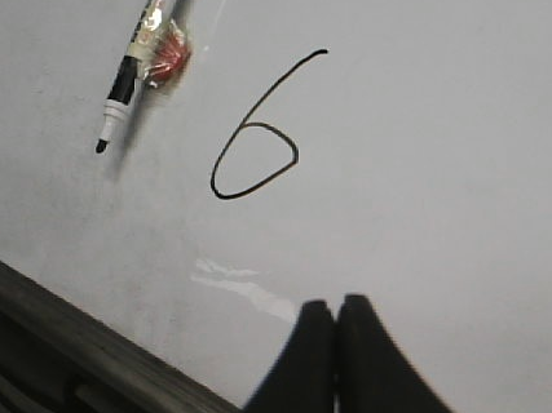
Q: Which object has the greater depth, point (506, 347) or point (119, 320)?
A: point (119, 320)
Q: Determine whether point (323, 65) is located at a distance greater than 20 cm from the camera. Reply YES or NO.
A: YES.
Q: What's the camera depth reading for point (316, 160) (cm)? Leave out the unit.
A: 32.0
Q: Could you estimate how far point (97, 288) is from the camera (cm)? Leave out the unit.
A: 37.3
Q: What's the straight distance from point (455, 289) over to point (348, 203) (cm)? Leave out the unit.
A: 6.8
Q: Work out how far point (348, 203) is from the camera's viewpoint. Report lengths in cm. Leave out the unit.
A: 30.3
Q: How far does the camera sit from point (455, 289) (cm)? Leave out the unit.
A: 26.3
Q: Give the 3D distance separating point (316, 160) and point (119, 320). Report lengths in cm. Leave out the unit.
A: 13.9
